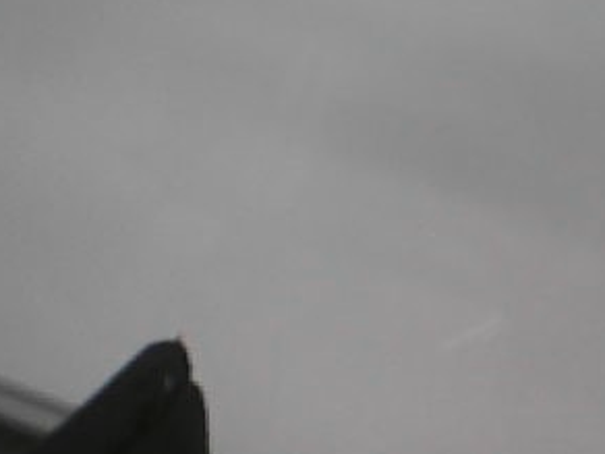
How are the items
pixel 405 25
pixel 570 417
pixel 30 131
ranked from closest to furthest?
pixel 405 25 < pixel 570 417 < pixel 30 131

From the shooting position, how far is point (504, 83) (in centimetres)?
32.5

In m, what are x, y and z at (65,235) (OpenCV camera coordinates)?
(-0.091, 0.002, 0.414)

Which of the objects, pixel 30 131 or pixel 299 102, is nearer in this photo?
pixel 299 102

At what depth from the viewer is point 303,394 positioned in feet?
1.314

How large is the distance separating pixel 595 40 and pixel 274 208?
13.1 centimetres

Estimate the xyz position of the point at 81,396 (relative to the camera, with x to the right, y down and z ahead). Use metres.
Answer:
(-0.089, 0.068, 0.444)

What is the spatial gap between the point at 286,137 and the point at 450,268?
74mm

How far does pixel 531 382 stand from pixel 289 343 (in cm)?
9.2

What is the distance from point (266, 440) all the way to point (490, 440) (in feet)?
0.298

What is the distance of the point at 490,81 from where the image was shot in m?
0.327

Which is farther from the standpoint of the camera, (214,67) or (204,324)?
(204,324)

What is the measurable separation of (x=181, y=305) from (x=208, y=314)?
0.012 meters

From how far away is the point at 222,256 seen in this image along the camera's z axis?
0.390 m

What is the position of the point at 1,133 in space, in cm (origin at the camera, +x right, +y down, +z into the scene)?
(-11.4, -3.6, 40.7)

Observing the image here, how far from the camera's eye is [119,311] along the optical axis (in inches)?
16.48

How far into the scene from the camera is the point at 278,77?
0.355m

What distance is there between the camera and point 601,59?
1.019 ft

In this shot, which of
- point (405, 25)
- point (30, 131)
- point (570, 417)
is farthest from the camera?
point (30, 131)

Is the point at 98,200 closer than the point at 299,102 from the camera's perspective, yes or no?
No

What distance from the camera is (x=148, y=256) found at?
403 millimetres

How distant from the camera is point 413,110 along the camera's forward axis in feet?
1.118

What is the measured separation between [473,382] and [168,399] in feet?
0.915
